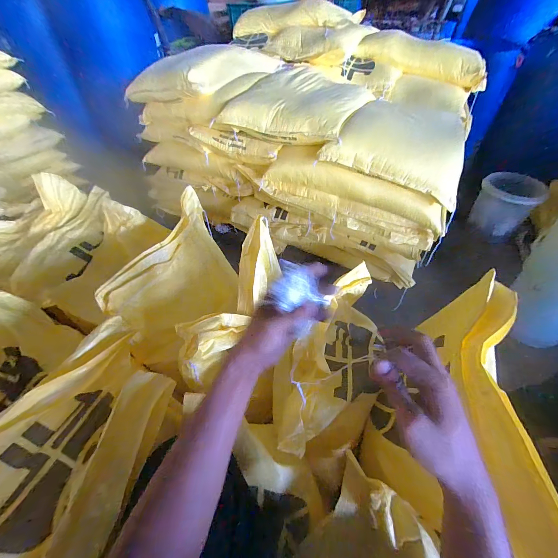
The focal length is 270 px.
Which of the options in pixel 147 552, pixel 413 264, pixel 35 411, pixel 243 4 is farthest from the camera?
pixel 243 4

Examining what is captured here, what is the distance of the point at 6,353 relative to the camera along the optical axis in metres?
0.56

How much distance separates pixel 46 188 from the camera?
30.80 inches

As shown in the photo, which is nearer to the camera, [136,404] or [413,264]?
[136,404]

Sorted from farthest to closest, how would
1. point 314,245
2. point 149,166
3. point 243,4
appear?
1. point 243,4
2. point 149,166
3. point 314,245

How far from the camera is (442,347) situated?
0.51m

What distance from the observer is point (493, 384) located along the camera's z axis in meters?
0.34

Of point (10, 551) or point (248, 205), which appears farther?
point (248, 205)

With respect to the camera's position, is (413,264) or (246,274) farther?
(413,264)

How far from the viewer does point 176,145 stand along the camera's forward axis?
3.832ft

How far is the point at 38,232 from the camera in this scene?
82.3 centimetres

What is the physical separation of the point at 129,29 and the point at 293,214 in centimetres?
145.0

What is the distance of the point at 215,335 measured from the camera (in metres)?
0.49

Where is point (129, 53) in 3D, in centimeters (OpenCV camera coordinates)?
(-84.6, -127.3, 152.3)

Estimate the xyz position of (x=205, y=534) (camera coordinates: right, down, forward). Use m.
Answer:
(-0.079, 0.273, 0.288)

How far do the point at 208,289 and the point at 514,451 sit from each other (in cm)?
64.6

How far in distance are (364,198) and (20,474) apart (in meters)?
0.95

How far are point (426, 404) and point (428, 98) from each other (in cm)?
136.9

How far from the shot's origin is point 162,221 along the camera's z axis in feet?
4.47

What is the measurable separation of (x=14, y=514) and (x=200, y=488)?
0.31 metres

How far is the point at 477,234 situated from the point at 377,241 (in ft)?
2.91

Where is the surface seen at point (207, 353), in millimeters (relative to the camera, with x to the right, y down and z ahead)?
(-128, 134, 483)

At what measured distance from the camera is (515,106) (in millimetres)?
1374
